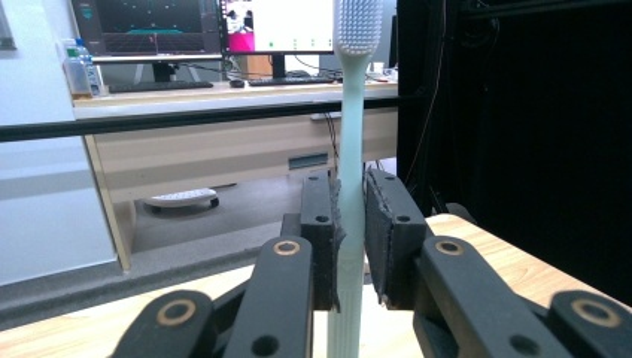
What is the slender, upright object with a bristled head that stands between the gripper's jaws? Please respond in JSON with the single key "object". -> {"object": "toothbrush"}
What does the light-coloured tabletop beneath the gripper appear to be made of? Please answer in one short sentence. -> The tabletop appears to be made of wood or a wood-effect laminate.
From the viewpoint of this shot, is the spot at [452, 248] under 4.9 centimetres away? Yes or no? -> no
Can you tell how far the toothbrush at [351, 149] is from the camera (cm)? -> 10.5 centimetres
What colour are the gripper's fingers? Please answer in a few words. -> Black or dark grey
